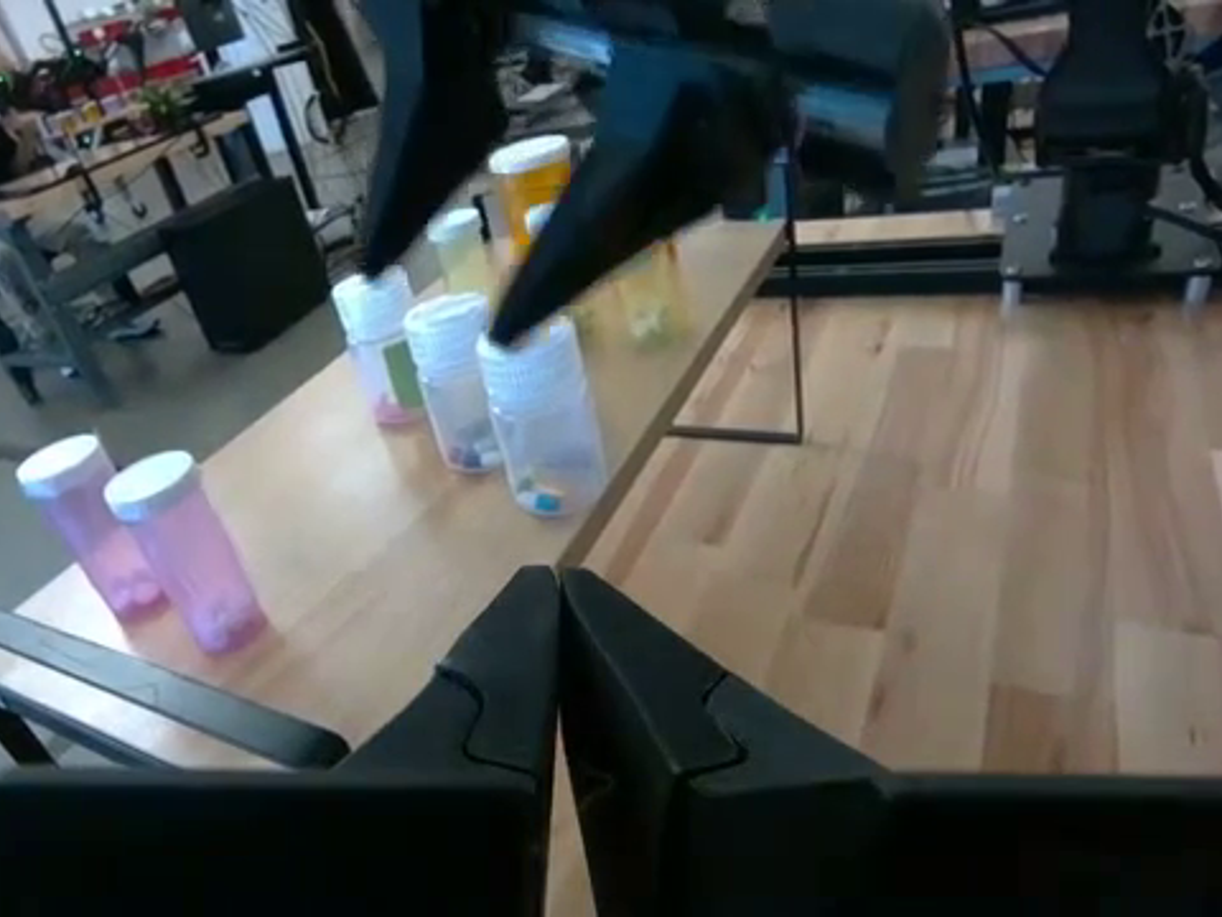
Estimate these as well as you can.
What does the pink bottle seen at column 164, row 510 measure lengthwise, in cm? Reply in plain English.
The real-world length of the pink bottle seen at column 164, row 510 comes to approximately 6.4 centimetres.
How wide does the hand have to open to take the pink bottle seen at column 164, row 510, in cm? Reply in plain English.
To fit around the pink bottle seen at column 164, row 510, the fingers should spread 2.2 centimetres.
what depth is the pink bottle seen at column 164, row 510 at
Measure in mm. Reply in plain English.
Looking through the camera, the pink bottle seen at column 164, row 510 is about 233 millimetres away.
